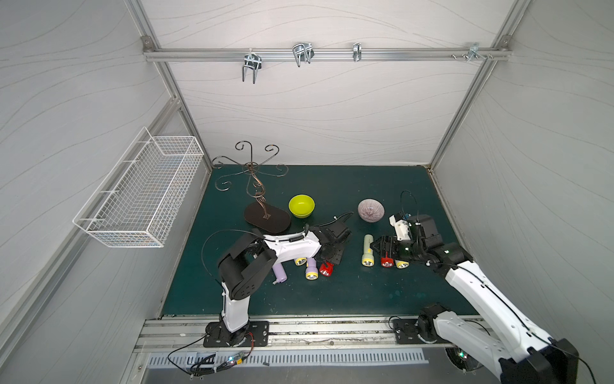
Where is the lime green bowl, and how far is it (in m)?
(302, 206), 1.052 m
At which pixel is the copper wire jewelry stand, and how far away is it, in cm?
(255, 214), 101.9 cm
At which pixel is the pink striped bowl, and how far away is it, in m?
(371, 211), 1.046 m
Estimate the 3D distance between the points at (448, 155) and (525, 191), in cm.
47.0
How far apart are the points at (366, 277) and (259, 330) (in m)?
0.410
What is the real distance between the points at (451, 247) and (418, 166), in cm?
78.4
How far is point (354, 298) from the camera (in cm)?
82.5
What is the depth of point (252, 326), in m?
0.760
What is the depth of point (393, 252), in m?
0.695
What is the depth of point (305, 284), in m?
0.856
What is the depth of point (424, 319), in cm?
66.8
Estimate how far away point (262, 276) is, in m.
0.482
